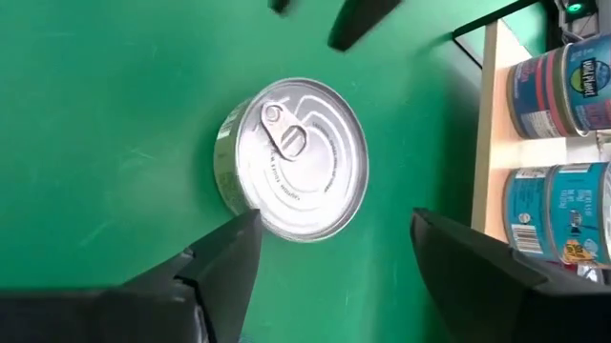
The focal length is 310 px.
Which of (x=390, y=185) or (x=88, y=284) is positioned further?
(x=390, y=185)

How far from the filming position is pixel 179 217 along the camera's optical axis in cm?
15.7

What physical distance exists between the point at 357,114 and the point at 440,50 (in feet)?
0.491

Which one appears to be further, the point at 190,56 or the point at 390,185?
the point at 390,185

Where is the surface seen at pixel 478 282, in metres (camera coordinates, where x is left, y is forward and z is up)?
(-0.040, 0.071, -0.026)

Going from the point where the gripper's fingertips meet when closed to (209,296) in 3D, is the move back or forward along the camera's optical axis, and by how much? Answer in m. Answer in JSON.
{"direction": "back", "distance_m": 0.045}

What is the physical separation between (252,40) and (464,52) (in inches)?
10.56

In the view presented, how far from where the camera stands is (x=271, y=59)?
7.68 inches

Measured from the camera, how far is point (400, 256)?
0.257 m

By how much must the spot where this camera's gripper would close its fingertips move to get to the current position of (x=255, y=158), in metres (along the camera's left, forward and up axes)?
(0.033, 0.036, 0.024)

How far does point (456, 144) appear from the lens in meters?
0.320

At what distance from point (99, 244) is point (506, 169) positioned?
314 mm

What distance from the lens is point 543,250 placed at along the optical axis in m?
0.254

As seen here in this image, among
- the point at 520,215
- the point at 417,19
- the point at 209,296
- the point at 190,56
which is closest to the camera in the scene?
the point at 209,296

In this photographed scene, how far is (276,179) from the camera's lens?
0.150 metres

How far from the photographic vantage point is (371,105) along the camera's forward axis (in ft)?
0.810

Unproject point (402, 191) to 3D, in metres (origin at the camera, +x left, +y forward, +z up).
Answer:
(-0.083, 0.263, -0.017)

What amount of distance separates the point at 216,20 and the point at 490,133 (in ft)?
0.785

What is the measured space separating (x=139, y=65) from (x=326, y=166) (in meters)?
0.106

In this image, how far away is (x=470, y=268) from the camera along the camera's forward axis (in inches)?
2.92

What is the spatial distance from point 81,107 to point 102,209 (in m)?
0.046

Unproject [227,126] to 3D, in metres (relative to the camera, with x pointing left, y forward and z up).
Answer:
(0.038, 0.156, 0.023)

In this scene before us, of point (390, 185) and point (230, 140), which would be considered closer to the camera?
point (230, 140)

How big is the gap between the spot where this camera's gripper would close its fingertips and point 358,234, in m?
0.128

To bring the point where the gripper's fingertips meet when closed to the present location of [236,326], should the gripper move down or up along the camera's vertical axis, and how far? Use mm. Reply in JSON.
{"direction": "down", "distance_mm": 22}

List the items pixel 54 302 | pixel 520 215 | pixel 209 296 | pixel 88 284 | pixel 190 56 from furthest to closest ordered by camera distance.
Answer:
pixel 520 215, pixel 190 56, pixel 88 284, pixel 209 296, pixel 54 302

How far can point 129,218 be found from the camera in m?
0.145
